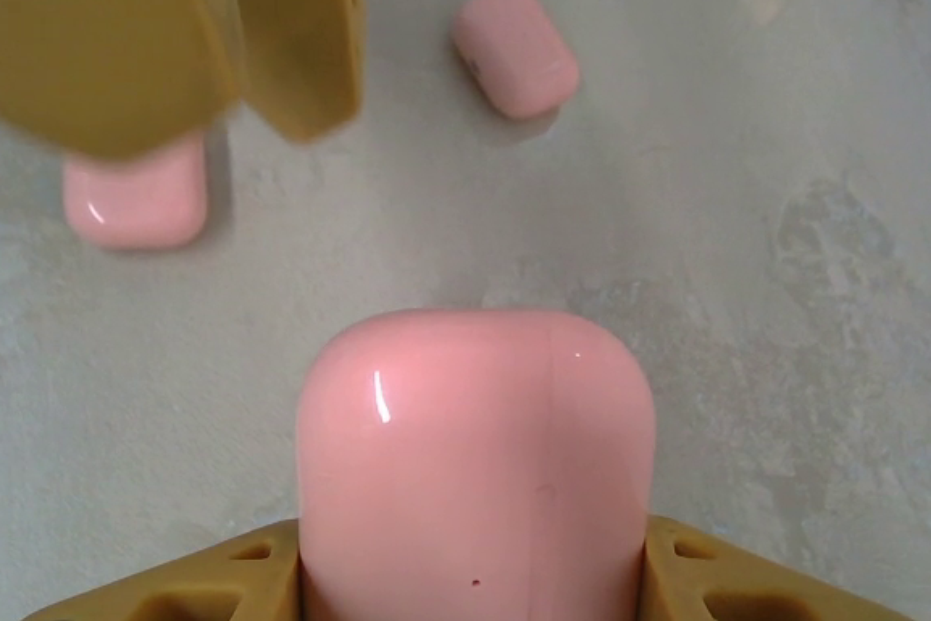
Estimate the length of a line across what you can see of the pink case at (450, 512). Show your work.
Physical size ≈ 4.1 cm
Edge pixels: (302, 512), (646, 512)
Apparent size = 646 − 302 = 344 px
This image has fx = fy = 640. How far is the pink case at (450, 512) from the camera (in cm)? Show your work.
Depth = focal length × physical size ÷ apparent size = 640 × 4.1 ÷ 344 = 7.6 cm
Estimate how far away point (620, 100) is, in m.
0.310
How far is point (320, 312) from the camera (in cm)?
23.9
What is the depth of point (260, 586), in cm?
7.2
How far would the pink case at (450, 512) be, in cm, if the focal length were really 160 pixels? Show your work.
Depth = focal length × physical size ÷ apparent size = 160 × 4.1 ÷ 344 = 1.9 cm
